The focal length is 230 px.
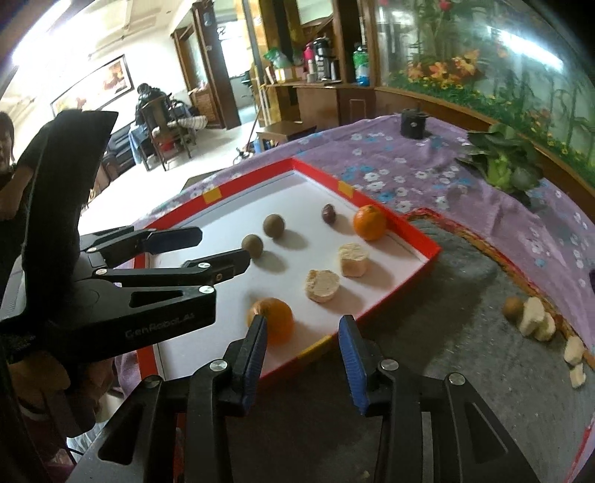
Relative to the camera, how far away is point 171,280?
0.107m

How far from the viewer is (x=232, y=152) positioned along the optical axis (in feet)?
7.589

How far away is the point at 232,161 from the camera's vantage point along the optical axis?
2140 mm

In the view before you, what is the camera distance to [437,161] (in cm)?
33.1

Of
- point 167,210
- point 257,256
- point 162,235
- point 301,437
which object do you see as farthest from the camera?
point 167,210

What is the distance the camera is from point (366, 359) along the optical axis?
8.0 centimetres

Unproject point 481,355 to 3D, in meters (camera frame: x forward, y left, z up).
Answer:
(0.134, -0.149, -0.075)

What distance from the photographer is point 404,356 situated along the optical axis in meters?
0.148

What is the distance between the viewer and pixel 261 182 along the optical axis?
0.323 m

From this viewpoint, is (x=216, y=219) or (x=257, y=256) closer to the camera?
(x=257, y=256)

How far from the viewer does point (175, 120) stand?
213.5 cm

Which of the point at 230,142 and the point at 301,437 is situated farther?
the point at 230,142

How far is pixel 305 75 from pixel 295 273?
1953 millimetres

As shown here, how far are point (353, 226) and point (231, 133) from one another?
3.460 metres

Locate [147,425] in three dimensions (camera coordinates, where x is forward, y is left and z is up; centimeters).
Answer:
(4.2, 4.3, -4.6)

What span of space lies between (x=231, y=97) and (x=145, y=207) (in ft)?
7.327

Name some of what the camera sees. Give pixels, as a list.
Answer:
- framed painting (93, 84)

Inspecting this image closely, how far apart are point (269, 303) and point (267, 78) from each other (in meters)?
2.114
